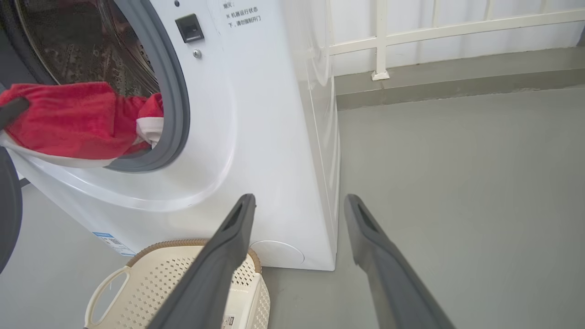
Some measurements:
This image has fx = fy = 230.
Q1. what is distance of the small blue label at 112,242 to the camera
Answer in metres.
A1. 0.578 metres.

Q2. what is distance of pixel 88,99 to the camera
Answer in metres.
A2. 0.287 metres.

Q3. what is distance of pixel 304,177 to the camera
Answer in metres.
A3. 0.297 metres.

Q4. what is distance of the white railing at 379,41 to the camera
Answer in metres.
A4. 0.965 metres.

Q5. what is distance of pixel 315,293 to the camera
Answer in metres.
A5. 0.470 metres.

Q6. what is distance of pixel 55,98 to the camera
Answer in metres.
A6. 0.254 metres.

